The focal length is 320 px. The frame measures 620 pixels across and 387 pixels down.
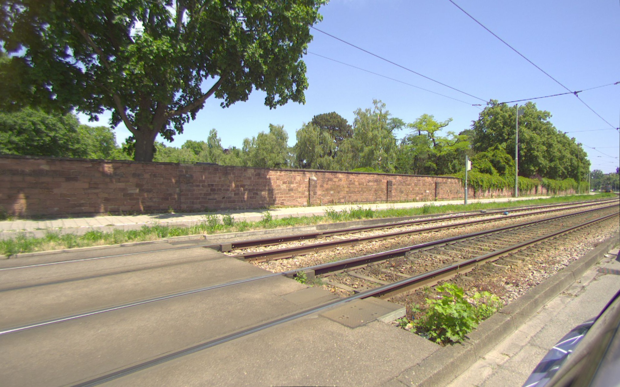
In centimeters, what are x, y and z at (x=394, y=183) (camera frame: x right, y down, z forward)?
(649, -41, 2348)

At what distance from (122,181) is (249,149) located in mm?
59738

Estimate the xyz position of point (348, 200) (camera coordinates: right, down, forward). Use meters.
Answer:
(2.70, 0.68, 20.38)

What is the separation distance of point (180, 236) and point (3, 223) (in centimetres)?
614

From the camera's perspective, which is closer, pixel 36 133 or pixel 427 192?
pixel 427 192

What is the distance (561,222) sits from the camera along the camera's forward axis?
1471cm

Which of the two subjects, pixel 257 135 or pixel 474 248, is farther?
pixel 257 135

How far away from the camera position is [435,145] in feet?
186

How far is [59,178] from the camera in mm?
11022

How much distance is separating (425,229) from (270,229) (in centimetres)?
521

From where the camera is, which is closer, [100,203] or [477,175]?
[100,203]

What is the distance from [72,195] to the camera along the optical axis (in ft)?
36.9

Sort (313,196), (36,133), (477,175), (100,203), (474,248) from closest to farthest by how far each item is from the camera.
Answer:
(474,248) → (100,203) → (313,196) → (477,175) → (36,133)

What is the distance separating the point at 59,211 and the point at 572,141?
326 ft

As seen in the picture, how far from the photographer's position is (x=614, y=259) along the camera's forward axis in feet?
23.2

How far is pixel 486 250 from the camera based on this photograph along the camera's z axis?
315 inches

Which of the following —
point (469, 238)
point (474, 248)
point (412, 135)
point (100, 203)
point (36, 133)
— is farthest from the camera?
point (412, 135)

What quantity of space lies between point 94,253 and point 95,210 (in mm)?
6306

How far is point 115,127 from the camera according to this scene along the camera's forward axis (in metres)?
14.2

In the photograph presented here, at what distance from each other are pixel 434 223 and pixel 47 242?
12.8 m

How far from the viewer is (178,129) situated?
17507mm

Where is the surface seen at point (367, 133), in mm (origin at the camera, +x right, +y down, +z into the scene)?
(8976, -7875, 46531)

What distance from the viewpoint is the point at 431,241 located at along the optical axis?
9018 mm
